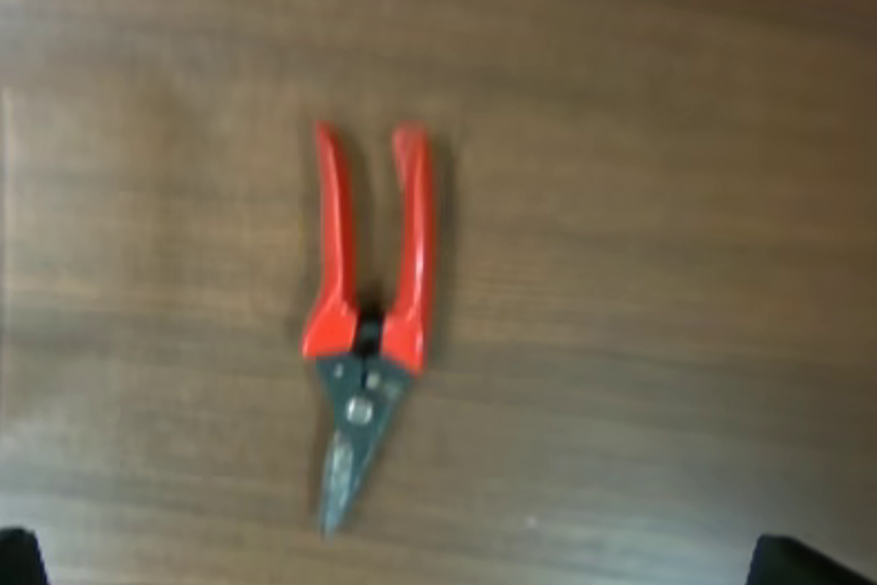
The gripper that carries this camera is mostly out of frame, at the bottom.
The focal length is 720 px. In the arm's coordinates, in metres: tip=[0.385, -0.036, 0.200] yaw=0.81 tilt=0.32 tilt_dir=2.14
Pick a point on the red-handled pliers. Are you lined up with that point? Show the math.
Red-handled pliers: at (363, 343)
Going straight down, the gripper lands at: (361, 331)
Gap right in the image ≈ 0.001 m
Gap up in the image ≈ -0.006 m
Image right, in the arm's axes = (cos(yaw), sin(yaw)) = (cos(0.81), sin(0.81)) = (0.689, 0.724)
Image up, in the arm's axes = (-sin(yaw), cos(yaw)) = (-0.724, 0.689)
Move = gap right × image right + gap up × image up = 0.001 × (0.689, 0.724) + (-0.006) × (-0.724, 0.689) = (0.005, -0.003) m
New position = tip + move = (0.385, -0.036) + (0.005, -0.003) = (0.390, -0.039) m
Length of the move = √(0.005² + (-0.003)²) = 0.006 m
Lined up (within 0.02 m)? 0.006 < 0.02, so yes
